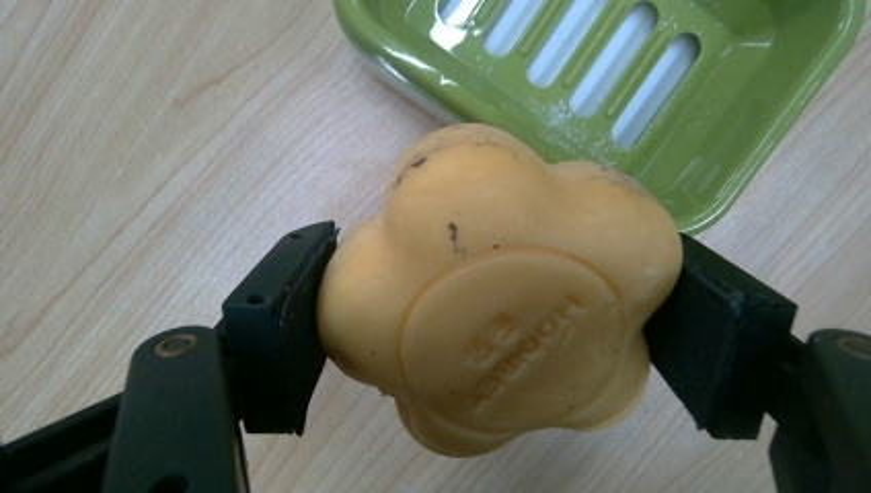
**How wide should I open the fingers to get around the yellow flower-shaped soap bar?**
Roughly 5.9 centimeters.

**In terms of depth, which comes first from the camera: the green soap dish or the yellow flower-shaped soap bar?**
The closer one is the yellow flower-shaped soap bar.

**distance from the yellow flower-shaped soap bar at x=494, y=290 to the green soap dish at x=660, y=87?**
Looks like 11.7 centimeters.

